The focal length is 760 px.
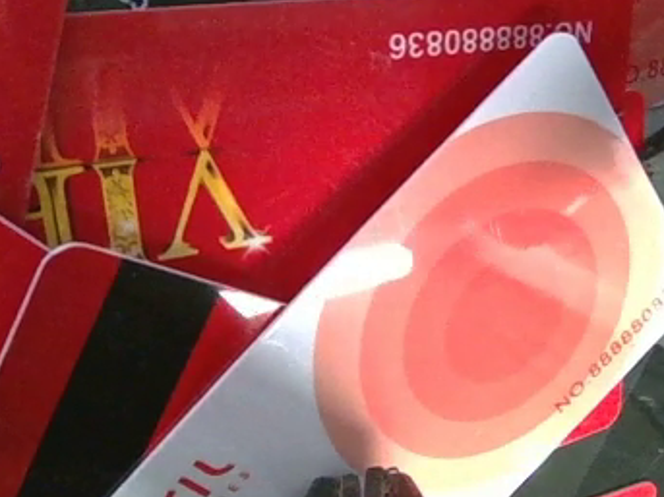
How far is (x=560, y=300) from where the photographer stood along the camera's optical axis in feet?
0.330

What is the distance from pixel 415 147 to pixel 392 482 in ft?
0.125

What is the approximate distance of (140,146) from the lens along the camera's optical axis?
7.4 cm

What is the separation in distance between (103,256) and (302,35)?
0.097 ft

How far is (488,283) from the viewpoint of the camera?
94 mm

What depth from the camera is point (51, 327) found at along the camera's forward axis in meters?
0.074

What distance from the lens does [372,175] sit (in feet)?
0.275

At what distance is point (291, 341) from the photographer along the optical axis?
0.273ft

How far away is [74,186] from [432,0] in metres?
0.041

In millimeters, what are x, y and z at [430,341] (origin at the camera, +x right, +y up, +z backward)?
(12, -11, -93)

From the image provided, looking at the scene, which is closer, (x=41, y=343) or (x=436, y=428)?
(x=41, y=343)

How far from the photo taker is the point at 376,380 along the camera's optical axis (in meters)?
0.091

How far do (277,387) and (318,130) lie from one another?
29 millimetres

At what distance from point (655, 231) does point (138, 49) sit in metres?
0.072

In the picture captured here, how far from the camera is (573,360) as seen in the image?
0.351ft

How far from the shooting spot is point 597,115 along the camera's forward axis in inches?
3.53

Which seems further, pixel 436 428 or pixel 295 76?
pixel 436 428

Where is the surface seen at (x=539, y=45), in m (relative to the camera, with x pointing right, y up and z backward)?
(0.024, 0.023, -0.085)

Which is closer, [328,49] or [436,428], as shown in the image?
[328,49]

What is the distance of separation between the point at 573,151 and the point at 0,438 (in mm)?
71

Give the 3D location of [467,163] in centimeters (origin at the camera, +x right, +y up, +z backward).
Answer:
(1.5, 1.0, -8.5)
